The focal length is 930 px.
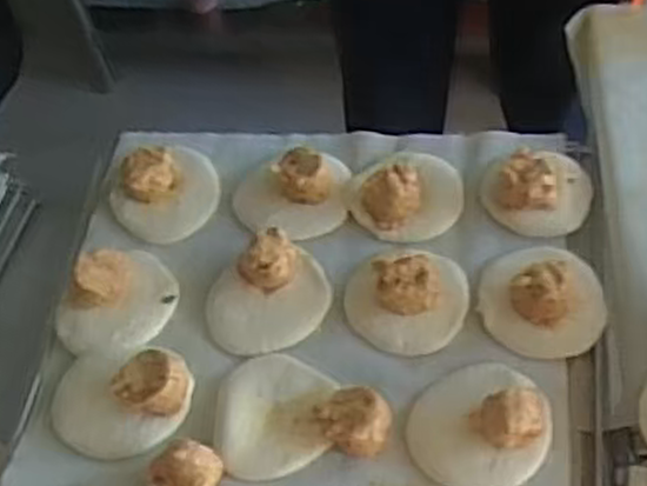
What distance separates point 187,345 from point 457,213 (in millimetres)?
223

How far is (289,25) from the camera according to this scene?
193.9 cm

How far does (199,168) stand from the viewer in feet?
2.51

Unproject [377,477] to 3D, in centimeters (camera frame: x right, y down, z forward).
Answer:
(3.4, 15.1, 59.4)

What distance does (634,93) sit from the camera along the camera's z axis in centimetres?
73.3

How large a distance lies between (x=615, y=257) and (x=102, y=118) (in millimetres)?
1561

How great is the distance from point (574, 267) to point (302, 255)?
0.20m

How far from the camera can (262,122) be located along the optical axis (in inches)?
81.70

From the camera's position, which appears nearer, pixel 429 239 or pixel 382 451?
pixel 382 451

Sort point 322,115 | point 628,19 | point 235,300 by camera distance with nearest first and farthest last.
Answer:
point 235,300, point 628,19, point 322,115

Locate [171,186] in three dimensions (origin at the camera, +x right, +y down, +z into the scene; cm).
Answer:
(-11.8, -4.3, 74.8)

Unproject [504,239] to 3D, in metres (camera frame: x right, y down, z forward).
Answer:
(0.134, -0.003, 0.688)

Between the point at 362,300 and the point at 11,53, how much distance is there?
71.5 cm

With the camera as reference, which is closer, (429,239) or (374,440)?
(374,440)

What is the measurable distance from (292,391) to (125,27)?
1.49 meters

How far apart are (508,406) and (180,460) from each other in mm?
206

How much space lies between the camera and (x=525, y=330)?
2.063ft

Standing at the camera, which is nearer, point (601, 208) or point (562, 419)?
point (562, 419)

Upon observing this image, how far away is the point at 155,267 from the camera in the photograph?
694 millimetres

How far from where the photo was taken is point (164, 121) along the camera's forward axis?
2.07 metres

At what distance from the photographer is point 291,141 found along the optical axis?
77.5 centimetres

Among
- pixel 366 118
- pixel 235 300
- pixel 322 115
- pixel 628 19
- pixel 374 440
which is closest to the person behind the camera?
pixel 374 440

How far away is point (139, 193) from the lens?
72.9cm
